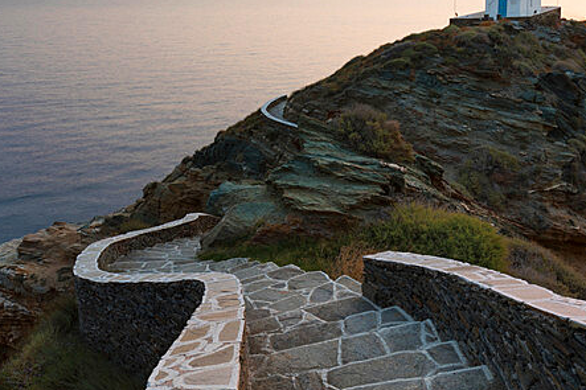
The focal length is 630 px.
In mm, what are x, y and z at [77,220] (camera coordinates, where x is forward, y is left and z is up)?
(39363, 12803, -1551)

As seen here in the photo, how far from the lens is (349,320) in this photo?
7480 mm

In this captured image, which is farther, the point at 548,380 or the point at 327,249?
the point at 327,249

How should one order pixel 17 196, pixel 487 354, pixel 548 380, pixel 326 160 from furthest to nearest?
pixel 17 196 → pixel 326 160 → pixel 487 354 → pixel 548 380

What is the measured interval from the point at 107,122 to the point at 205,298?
5984 centimetres

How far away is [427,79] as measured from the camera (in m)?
21.0

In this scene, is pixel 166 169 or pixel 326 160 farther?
pixel 166 169

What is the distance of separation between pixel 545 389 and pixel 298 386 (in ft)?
7.14

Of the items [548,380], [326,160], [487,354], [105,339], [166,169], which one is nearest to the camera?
[548,380]

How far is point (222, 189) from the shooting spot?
1519cm

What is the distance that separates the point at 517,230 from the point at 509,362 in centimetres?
1015

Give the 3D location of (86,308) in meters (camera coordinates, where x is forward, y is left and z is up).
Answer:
(10.97, 3.43, -1.93)

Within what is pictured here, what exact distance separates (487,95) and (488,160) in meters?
3.75

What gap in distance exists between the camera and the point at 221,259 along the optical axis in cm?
1188

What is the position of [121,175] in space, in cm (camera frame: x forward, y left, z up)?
(4827, 1254, 142)

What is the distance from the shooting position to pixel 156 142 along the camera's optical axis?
57495 millimetres

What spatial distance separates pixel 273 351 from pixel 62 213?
36.1m

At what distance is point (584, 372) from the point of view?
386 cm

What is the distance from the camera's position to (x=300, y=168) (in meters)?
13.5

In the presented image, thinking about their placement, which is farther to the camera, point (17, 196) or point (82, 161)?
point (82, 161)

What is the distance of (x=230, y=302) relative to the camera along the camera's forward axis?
6763mm

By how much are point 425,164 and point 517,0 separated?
32531 millimetres

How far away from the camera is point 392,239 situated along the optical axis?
1057 cm
